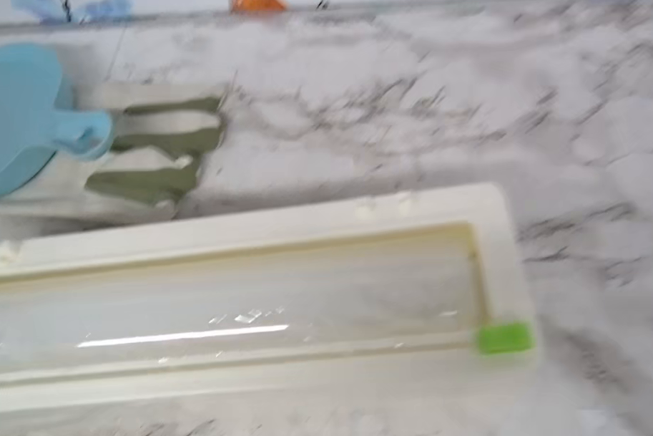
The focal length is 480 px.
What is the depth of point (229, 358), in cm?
22.6
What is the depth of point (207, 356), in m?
0.228
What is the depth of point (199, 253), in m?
0.254
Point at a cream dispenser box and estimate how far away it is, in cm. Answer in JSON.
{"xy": [202, 250], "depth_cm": 25.4}
